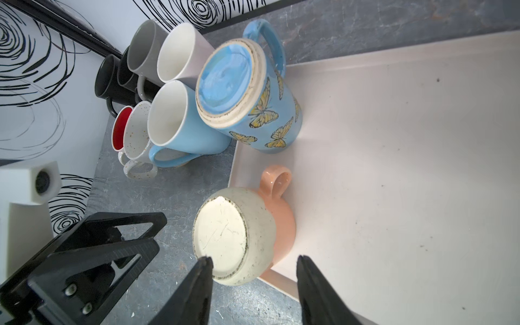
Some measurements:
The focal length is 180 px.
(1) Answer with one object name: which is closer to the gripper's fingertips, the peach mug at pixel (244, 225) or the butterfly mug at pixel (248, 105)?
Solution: the peach mug
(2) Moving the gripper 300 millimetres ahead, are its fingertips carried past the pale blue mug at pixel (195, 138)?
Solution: yep
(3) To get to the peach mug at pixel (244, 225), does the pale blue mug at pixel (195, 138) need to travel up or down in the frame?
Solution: down
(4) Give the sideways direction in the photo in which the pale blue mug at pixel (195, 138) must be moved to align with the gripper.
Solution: right
